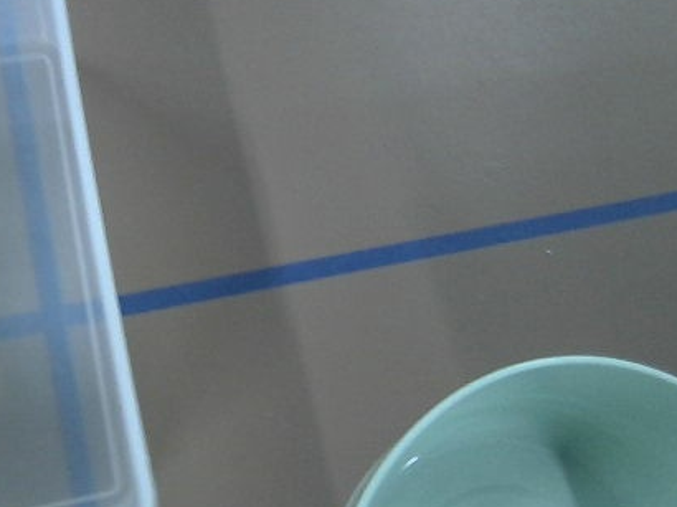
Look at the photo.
1. What is the distance between pixel x=17, y=172 and pixel x=319, y=390, measured point to point?
A: 11.2 inches
B: 30.6 inches
C: 6.8 inches
D: 18.5 inches
C
2. I'd like to know which is nearer the camera: pixel x=638, y=10 or pixel x=160, y=177.
A: pixel x=638, y=10
B: pixel x=160, y=177
B
3. Less than 30 inches from the camera: is that where pixel x=306, y=227 is?
A: No
B: Yes
B
4. How far away does pixel x=17, y=172 sit from the point where this was shot?
A: 1.4 inches
B: 3.0 inches
C: 13.7 inches
D: 6.4 inches
C
5. From where this photo was taken, how far away is pixel x=664, y=114?
A: 8.0 inches
B: 16.9 inches
C: 35.8 inches
B
6. Pixel x=203, y=123 closer than 20 inches to the lens?
A: No
B: Yes
B
